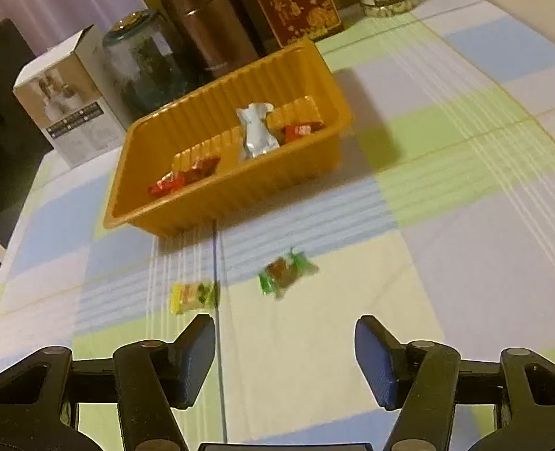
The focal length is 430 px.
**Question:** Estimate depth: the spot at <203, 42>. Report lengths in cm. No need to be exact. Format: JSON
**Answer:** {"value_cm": 61}

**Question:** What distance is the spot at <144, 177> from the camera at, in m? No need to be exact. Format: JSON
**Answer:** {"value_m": 0.51}

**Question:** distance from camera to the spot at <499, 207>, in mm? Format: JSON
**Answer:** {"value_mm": 322}

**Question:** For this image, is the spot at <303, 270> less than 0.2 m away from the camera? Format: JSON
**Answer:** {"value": false}

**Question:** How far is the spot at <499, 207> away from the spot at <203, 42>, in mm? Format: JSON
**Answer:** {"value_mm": 487}

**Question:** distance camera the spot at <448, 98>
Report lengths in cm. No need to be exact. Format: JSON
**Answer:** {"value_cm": 43}

